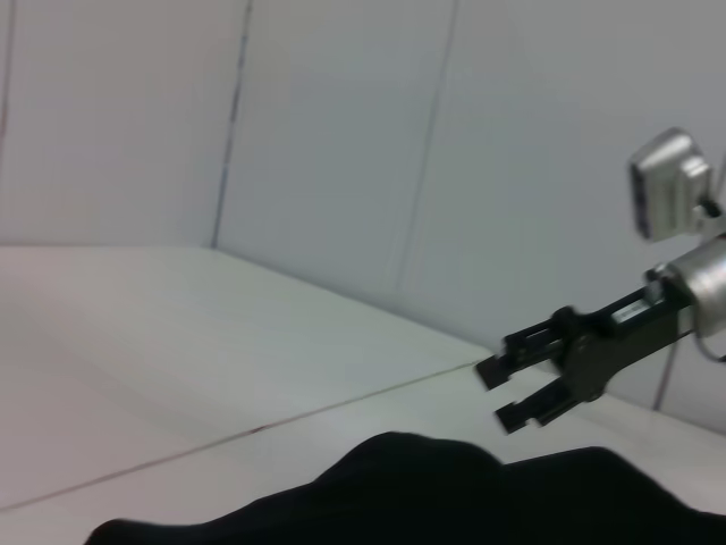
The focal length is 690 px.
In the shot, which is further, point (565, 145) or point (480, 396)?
point (565, 145)

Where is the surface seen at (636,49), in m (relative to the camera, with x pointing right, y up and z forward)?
(0.332, 0.268, 0.823)

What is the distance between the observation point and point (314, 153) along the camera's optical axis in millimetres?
1088

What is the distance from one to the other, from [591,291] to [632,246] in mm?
72

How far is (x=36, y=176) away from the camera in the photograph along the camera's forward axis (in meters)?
0.945

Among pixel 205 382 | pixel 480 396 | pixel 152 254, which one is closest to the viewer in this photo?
pixel 205 382

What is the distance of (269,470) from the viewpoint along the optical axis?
0.486 metres

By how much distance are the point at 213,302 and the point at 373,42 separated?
453 mm

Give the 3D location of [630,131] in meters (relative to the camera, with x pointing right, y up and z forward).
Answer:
(0.327, 0.174, 0.831)

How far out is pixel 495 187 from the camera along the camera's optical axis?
0.929 metres

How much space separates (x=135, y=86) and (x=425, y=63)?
1.390 ft

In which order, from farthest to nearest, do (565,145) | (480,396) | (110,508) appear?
1. (565,145)
2. (480,396)
3. (110,508)

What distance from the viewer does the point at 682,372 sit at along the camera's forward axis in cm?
81.1

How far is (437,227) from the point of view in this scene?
980mm

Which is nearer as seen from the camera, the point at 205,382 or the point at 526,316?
the point at 205,382

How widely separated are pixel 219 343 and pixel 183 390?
14.1 cm

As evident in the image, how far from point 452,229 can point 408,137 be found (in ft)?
0.490

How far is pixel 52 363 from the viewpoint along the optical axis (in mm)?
588

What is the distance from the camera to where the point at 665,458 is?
0.675 m

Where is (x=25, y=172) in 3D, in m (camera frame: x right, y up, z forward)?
(-0.440, 0.140, 0.932)

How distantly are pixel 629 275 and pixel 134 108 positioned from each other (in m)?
0.726

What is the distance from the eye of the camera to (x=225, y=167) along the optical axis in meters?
1.183
